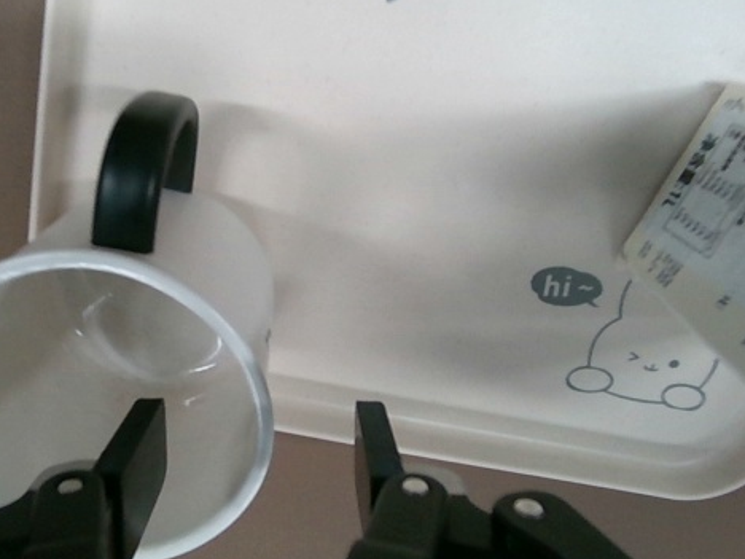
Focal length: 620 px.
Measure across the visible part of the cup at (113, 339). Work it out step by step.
Physical size ≈ 8.6 cm
Endpoints: (21, 250), (260, 482)
Size in the image = √((260 - 21)² + (482 - 250)²) = 333 px
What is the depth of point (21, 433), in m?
0.189
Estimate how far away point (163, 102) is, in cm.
16.7
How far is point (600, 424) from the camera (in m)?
0.260
